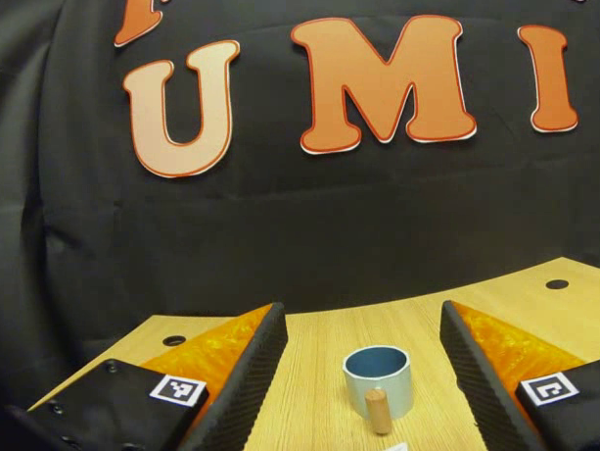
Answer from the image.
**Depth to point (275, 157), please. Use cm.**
Around 63.3cm

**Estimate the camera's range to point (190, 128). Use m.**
Around 0.649m

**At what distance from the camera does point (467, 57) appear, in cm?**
Around 52.0cm

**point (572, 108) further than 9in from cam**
Yes

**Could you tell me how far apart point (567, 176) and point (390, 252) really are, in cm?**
Around 49.4cm

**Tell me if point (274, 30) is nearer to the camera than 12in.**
No

